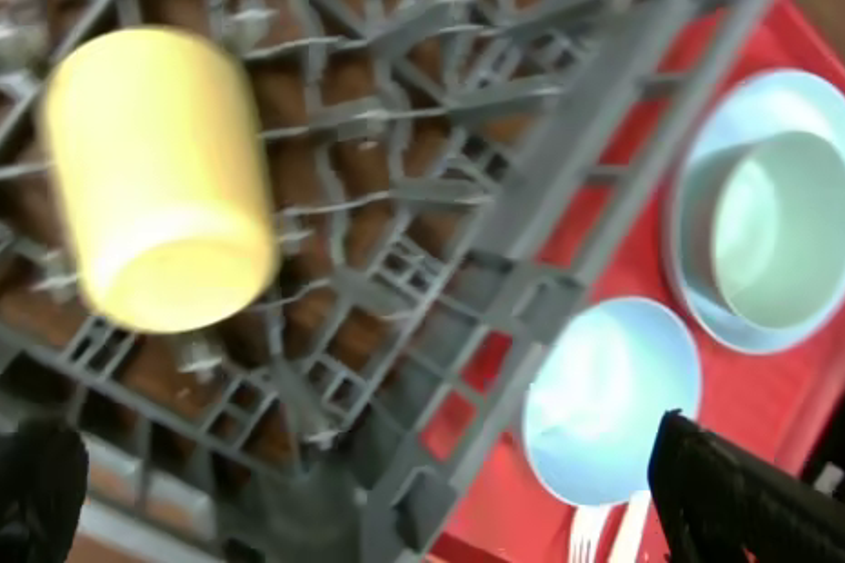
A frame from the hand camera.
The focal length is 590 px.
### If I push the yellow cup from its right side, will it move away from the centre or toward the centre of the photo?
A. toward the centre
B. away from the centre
B

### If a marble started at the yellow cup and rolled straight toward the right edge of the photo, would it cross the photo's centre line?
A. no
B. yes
B

